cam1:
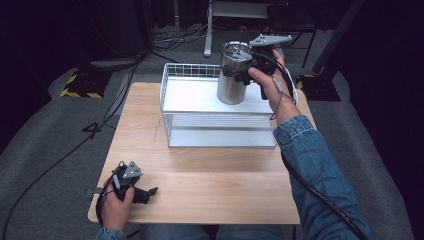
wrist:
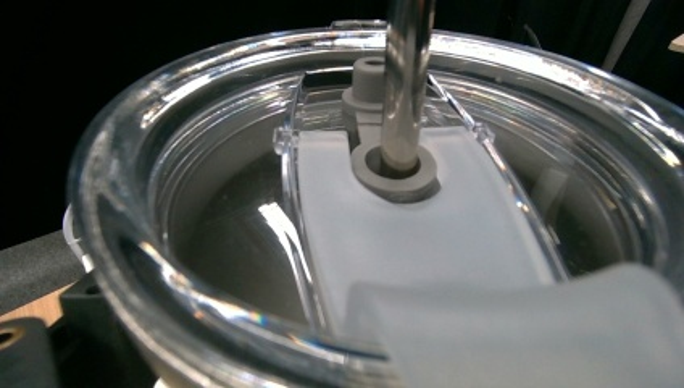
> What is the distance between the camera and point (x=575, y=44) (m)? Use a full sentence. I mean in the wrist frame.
Looking through the camera, point (x=575, y=44) is about 1.68 metres away.
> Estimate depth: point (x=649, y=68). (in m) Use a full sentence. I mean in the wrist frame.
The camera is separated from point (x=649, y=68) by 1.54 metres.
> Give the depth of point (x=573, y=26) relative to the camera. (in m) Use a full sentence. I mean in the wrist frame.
Relative to the camera, point (x=573, y=26) sits at a depth of 1.64 metres.
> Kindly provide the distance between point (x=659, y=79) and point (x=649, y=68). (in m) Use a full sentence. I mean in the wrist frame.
Point (x=649, y=68) lies at a distance from point (x=659, y=79) of about 0.06 metres.
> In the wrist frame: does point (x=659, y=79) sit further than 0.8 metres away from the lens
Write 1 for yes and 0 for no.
1
